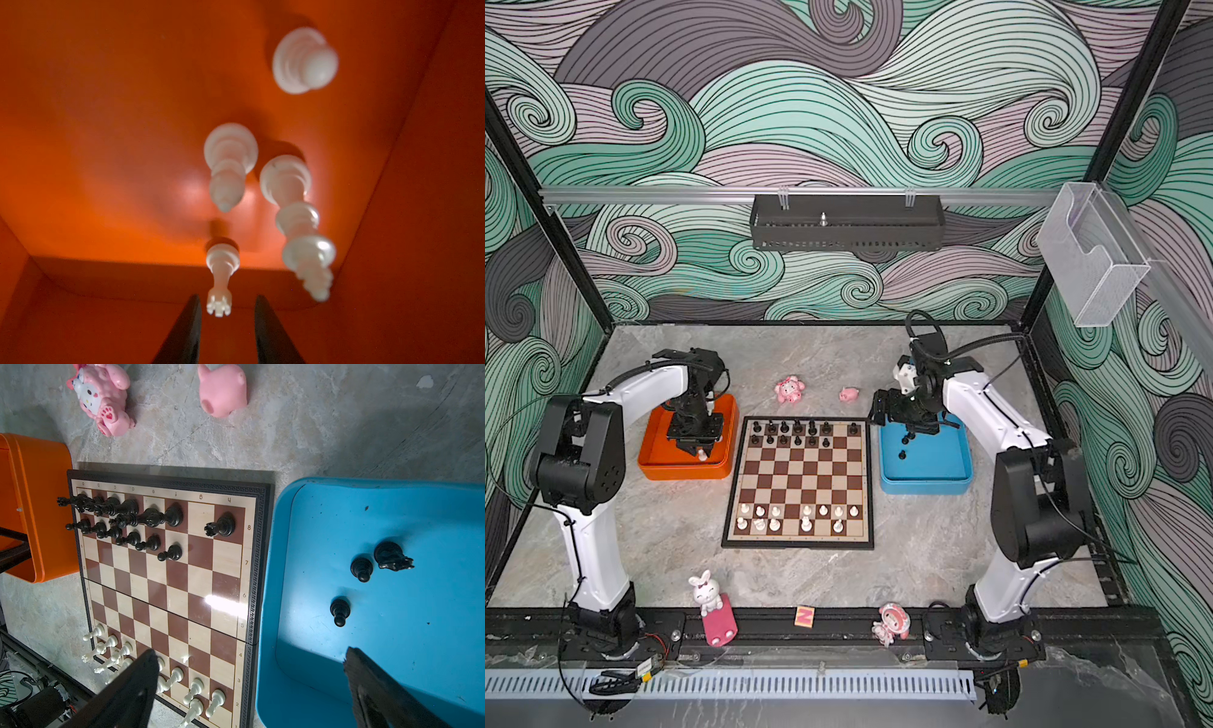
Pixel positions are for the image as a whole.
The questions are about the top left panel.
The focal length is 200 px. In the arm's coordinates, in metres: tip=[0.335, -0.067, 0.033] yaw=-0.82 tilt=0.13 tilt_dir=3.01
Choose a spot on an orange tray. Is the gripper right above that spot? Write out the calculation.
Orange tray: pixel (66, 125)
Where the gripper would land: (229, 263)
Offset right in the image ≈ -0.064 m
Offset up in the image ≈ 0.069 m
Image right, in the arm's axes = (cos(yaw), sin(yaw)) = (cos(-0.82), sin(-0.82)) = (0.682, -0.731)
Image up, in the arm's axes = (-sin(yaw), cos(yaw)) = (0.731, 0.682)
Move = offset right · image right + offset up · image up = -0.064 · (0.682, -0.731) + 0.069 · (0.731, 0.682) = (0.007, 0.094) m
Goal = tip + move = (0.335, -0.067) + (0.007, 0.094) = (0.342, 0.027) m
Length of the move = √(0.007² + 0.094²) = 0.094 m
Lined up (within 0.02 m)? 0.094 ≥ 0.02, so no
